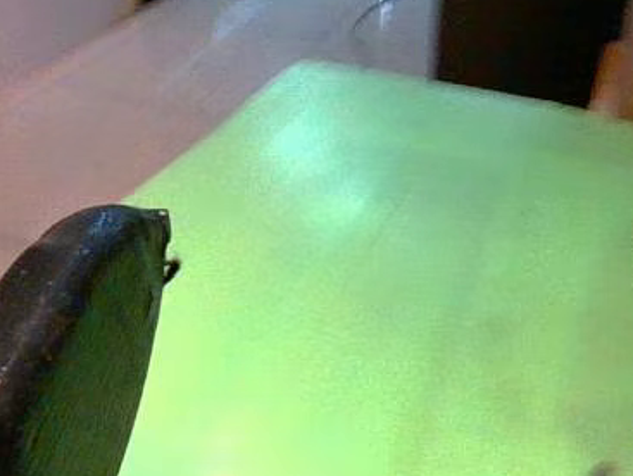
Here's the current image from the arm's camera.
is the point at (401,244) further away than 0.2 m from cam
yes
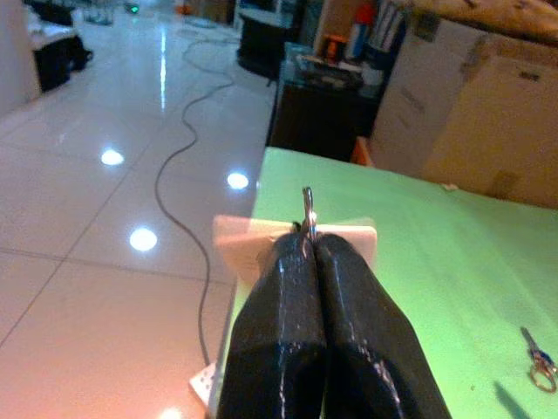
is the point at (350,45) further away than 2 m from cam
no
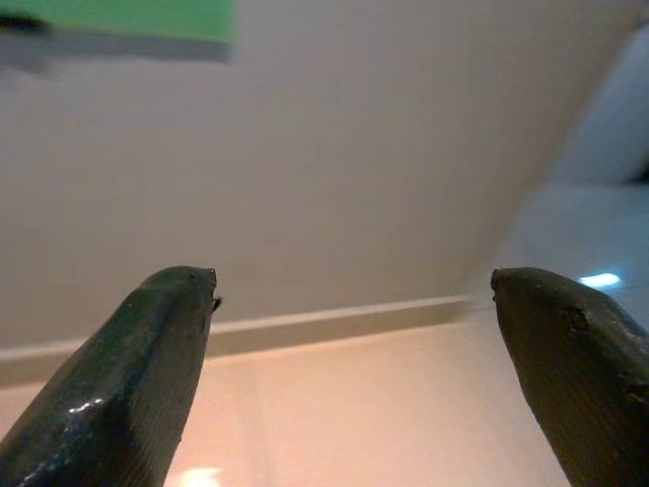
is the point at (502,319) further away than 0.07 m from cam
yes
